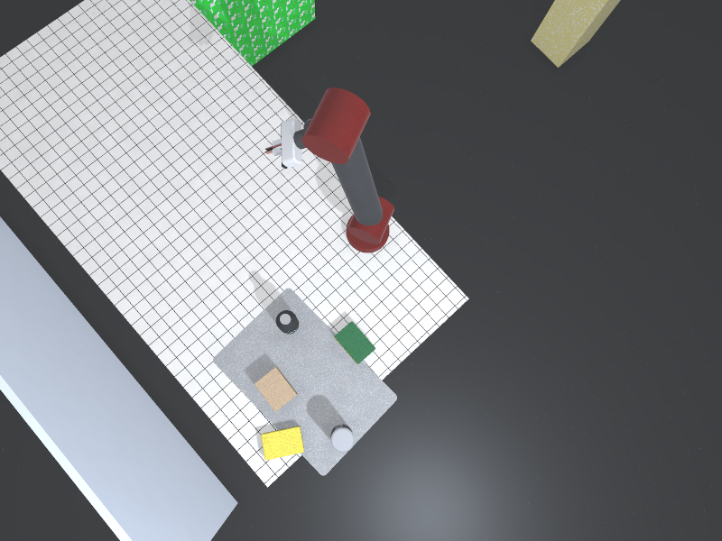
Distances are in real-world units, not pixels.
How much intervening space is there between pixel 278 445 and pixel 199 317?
45.0 centimetres

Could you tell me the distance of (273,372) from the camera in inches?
61.91

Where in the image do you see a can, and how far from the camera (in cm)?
[342,438], 148.2 cm

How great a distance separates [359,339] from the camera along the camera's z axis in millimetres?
1621

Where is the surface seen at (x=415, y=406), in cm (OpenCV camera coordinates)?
(23.0, 57.2, 227.5)

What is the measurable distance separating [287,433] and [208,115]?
104.2 centimetres

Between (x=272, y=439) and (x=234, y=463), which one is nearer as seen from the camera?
(x=272, y=439)

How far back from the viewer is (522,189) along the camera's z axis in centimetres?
249.4

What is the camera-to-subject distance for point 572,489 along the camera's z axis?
7.369 ft

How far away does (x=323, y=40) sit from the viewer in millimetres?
2584

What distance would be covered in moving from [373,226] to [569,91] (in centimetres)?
163.3

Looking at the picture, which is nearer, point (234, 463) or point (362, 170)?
point (362, 170)

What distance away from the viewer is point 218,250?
5.540 feet

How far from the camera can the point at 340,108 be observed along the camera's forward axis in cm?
105.7

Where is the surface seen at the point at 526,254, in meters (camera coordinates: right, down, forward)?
(0.746, -0.071, 2.434)

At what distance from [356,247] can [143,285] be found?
2.175 ft

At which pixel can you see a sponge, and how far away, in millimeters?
(355,343), 1618 millimeters

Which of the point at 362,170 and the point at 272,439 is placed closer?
the point at 362,170

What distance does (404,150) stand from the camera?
8.196 ft

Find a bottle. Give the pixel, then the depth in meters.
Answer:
(287, 322), 1.508 meters
